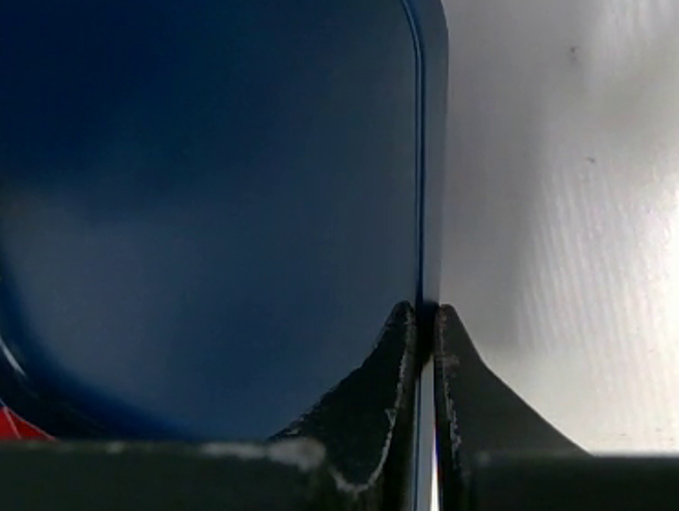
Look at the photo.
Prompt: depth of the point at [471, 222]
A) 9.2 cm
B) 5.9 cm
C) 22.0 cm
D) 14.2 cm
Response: C

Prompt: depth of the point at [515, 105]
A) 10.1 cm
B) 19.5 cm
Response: B

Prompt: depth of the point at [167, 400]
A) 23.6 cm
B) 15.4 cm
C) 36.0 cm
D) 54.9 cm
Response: A

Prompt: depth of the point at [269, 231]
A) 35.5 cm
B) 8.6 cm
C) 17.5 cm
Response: C

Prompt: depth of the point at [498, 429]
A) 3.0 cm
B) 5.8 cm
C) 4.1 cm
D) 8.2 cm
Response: D

